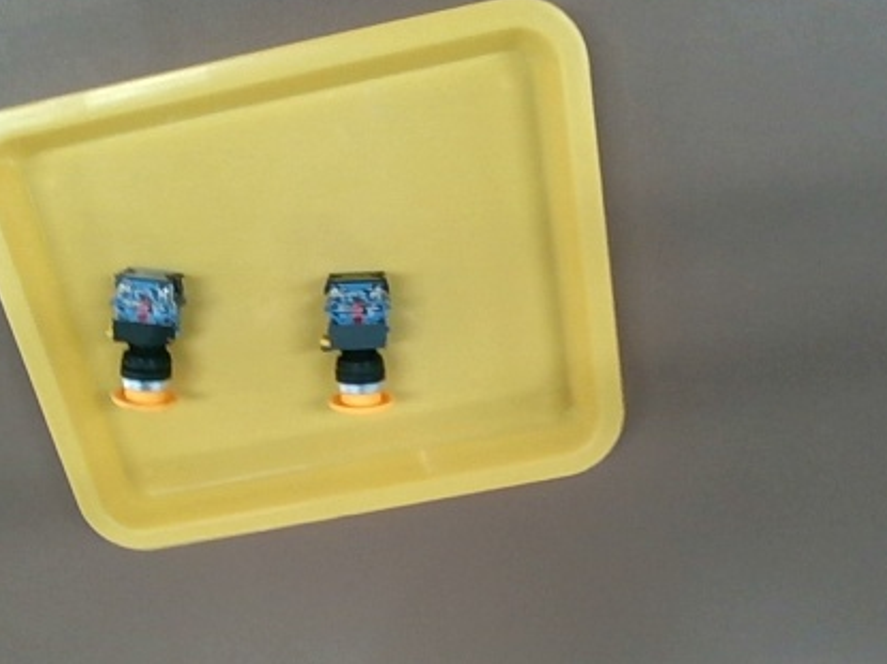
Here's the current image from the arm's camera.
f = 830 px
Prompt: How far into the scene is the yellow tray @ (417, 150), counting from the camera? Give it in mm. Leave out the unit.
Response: 454

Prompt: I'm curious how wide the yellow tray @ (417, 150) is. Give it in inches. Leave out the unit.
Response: 13.0

